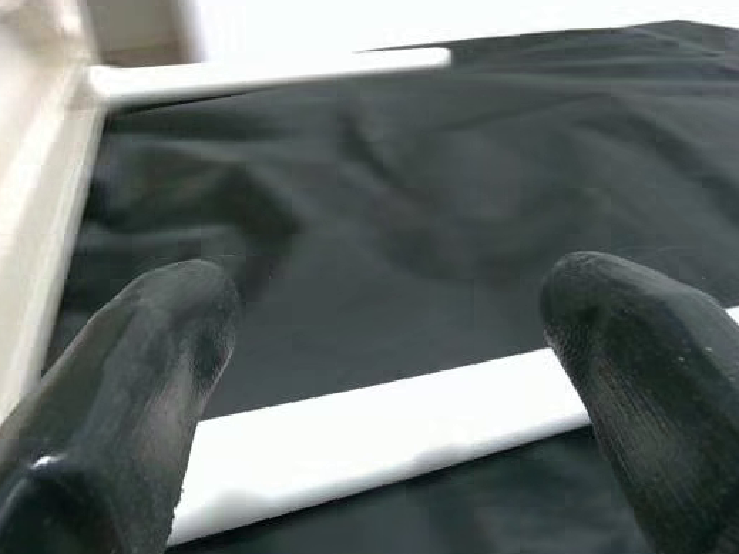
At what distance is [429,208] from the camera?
1.308ft

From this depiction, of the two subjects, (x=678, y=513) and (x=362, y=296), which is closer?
(x=678, y=513)

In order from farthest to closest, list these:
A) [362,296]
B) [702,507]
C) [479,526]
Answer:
[362,296] > [479,526] > [702,507]

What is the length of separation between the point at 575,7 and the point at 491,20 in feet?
0.45

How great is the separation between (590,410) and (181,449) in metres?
0.06

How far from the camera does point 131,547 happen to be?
2.50 inches

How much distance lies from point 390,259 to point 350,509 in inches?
6.46

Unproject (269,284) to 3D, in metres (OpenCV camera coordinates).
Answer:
(-0.054, 0.004, 0.312)

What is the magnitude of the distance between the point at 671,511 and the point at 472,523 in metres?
0.14

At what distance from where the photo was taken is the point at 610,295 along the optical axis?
8.3 cm

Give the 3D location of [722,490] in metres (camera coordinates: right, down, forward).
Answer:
(0.037, 0.022, 0.063)

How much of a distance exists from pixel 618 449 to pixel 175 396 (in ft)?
0.20

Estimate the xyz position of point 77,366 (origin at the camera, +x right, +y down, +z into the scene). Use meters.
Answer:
(-0.032, 0.010, 0.063)

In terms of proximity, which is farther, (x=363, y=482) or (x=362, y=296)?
(x=362, y=296)

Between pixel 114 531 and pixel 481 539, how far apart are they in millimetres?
159

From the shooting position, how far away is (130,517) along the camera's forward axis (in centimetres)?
6.2

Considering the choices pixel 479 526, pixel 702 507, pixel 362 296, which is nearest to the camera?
pixel 702 507

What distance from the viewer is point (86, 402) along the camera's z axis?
59mm

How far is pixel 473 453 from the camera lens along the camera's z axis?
211mm

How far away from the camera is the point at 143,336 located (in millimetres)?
68

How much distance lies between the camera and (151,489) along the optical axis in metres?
0.07

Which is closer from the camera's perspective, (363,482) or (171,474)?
(171,474)

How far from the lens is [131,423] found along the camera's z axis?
6.2 cm
